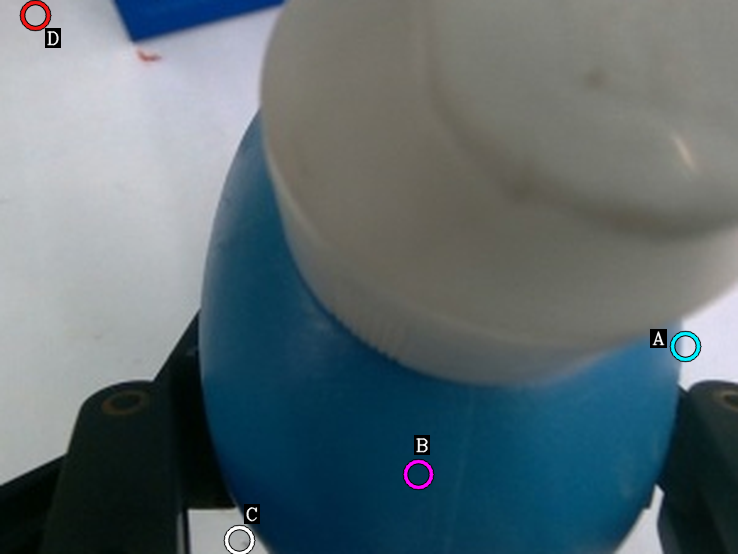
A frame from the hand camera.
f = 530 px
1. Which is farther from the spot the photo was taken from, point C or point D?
That's point D.
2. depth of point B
Around 61 millimetres.
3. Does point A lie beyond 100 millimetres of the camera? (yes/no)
yes
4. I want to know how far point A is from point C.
Roughly 200 millimetres in a straight line.
